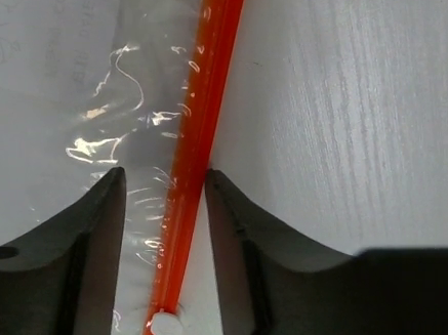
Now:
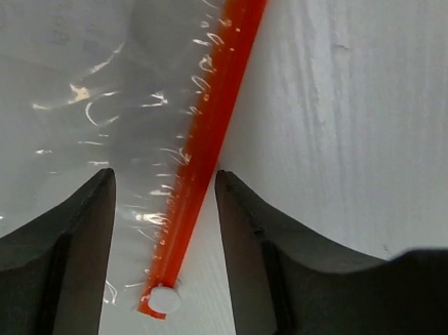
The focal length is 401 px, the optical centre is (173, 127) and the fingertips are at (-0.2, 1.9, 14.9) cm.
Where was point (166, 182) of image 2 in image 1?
[158, 207]
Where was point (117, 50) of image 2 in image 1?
[103, 81]
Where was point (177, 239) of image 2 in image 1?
[174, 261]
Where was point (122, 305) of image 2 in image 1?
[127, 331]
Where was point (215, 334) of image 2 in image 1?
out of view
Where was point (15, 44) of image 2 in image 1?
[11, 77]
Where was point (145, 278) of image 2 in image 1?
[147, 303]
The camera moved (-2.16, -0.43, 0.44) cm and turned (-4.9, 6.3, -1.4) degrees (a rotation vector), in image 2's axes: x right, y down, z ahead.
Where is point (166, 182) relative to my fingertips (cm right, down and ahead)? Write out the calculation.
In image 1: (158, 207)
Lens distortion: small
With the camera's turn undone = (158, 207) rotated by (4.9, -6.3, 1.4) degrees = (112, 172)
Shift in x = 112 − 166 = -54 px
Pixels from centre = 112 − 173 = -61 px
Depth = (focal length × move right − pixels from centre × move ahead) ÷ shift = (401 × (-2.16) − (-61) × 0.44) ÷ (-54) = (-866.16 − (-26.84)) ÷ (-54) = -839.32 ÷ (-54) = 15.5 cm
Right of the camera = (x − centre x) × depth ÷ focal length = (166 − 173) × 15.5 ÷ 401 = -0.3 cm
Down from the camera = (y − centre y) × depth ÷ focal length = (182 − 127) × 15.5 ÷ 401 = 2.1 cm
Offset = (right, down, depth) − fingertips = (-0.3, 2.1, 15.5) − (-0.2, 1.9, 14.9) = (-0.1, 0.2, 0.6) cm
Would closing now pinch that exact spot? yes
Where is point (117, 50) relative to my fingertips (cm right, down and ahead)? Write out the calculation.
In image 1: (103, 81)
Lens distortion: small
With the camera's turn undone = (103, 81) rotated by (4.9, -6.3, 1.4) degrees = (57, 42)
Shift in x = 57 − 117 = -60 px
Pixels from centre = 57 − 173 = -116 px
Depth = (focal length × move right − pixels from centre × move ahead) ÷ shift = (401 × (-2.16) − (-116) × 0.44) ÷ (-60) = (-866.16 − (-51.04)) ÷ (-60) = -815.12 ÷ (-60) = 13.6 cm
Right of the camera = (x − centre x) × depth ÷ focal length = (117 − 173) × 13.6 ÷ 401 = -1.9 cm
Down from the camera = (y − centre y) × depth ÷ focal length = (50 − 127) × 13.6 ÷ 401 = -2.6 cm
Offset = (right, down, depth) − fingertips = (-1.9, -2.6, 13.6) − (-0.2, 1.9, 14.9) = (-1.7, -4.5, -1.3) cm
Would closing now pinch that exact spot? no
